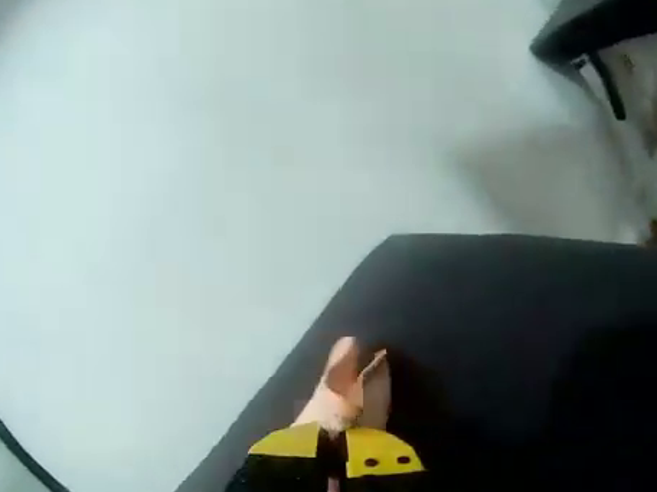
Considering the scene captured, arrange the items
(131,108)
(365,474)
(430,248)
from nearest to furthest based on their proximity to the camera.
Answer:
(365,474)
(430,248)
(131,108)

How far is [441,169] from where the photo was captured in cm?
56.1

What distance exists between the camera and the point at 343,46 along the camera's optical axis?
1.721ft

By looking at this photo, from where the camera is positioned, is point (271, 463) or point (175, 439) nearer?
point (271, 463)

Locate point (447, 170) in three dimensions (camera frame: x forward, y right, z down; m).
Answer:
(0.563, 0.233, -0.156)

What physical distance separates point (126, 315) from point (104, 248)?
14.5cm

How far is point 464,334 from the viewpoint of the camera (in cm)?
16.8

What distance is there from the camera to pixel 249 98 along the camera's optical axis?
51.4 cm

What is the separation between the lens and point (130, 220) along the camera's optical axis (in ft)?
1.640

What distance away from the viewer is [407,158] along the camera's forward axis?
1.812ft

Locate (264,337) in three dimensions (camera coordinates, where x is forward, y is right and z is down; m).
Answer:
(0.540, -0.120, 0.168)

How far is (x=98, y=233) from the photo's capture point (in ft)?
1.614

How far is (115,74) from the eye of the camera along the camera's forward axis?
18.63 inches

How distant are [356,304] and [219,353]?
310mm

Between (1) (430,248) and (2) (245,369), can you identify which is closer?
(1) (430,248)

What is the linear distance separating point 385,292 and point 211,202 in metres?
0.357

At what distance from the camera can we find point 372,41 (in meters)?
0.529

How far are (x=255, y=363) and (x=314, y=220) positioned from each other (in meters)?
0.291

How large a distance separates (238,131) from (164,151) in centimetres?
14.7

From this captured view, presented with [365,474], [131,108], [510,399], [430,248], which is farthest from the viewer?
[131,108]

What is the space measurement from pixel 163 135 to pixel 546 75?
0.929 metres

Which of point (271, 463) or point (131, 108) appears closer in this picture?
point (271, 463)

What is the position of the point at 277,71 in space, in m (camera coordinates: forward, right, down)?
(0.515, -0.099, -0.342)
